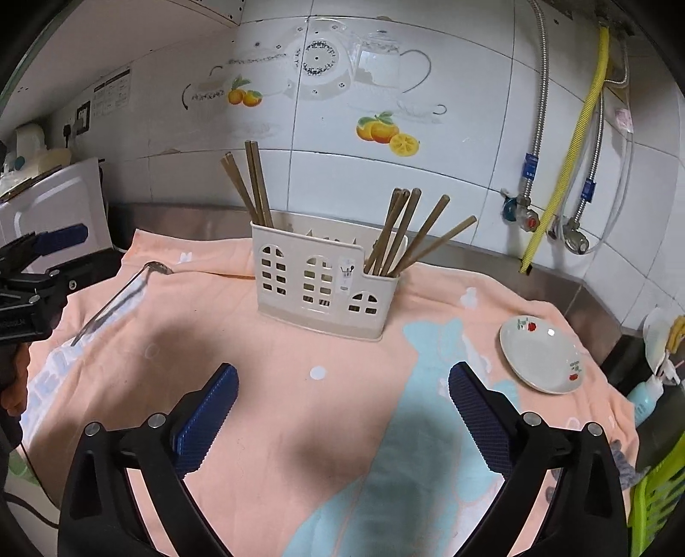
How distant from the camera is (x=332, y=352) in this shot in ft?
1.13

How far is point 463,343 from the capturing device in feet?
1.27

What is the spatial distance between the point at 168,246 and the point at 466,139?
590 millimetres

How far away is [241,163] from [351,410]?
0.42 meters

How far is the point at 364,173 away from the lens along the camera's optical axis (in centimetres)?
38.6

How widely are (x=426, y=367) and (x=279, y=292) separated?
226 millimetres

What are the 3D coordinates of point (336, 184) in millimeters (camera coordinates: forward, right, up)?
(402, -8, 173)

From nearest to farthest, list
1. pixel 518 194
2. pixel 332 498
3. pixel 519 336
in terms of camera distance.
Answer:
pixel 332 498 → pixel 518 194 → pixel 519 336

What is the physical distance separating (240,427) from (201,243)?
1.180ft

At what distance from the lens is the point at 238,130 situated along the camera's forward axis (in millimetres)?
361

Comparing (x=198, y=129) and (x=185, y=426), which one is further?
(x=198, y=129)

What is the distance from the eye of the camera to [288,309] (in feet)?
1.19

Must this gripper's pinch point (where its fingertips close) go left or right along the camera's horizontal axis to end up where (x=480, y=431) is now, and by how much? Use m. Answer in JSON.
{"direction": "right", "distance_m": 0.049}

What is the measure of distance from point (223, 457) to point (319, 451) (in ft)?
0.32

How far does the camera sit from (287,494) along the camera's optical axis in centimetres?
18.6

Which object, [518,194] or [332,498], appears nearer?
[332,498]

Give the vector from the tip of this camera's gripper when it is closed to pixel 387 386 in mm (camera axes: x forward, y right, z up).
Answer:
(179, 56, -80)

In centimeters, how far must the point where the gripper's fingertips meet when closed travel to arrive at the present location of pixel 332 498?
16.4

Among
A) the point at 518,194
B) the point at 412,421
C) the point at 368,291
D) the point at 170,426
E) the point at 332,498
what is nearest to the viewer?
the point at 170,426

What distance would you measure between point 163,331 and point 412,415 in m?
0.35

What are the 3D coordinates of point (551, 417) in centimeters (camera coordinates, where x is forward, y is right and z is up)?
(25.5, 30.0, -18.1)

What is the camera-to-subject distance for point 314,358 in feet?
1.08

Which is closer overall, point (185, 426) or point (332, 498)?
point (185, 426)

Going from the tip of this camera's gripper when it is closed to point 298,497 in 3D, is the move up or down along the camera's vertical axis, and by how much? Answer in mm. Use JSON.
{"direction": "down", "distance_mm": 151}

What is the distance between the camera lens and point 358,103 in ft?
1.06

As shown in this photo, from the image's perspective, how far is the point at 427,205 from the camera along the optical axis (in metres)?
0.40

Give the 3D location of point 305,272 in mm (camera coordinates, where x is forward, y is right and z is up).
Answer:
(322, -44, 24)
